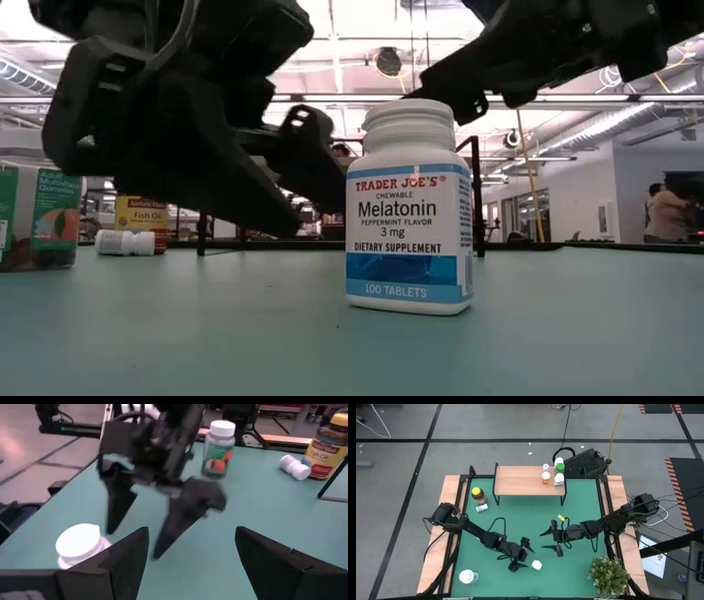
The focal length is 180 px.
**How far left/right must the TCP travel to sit in line with the green-labelled bottle seen at (218, 450)?**
80 mm right

**Given the gripper's current pointing direction, how far ahead of the fingertips is the green-labelled bottle seen at (218, 450)?**
about 279 mm

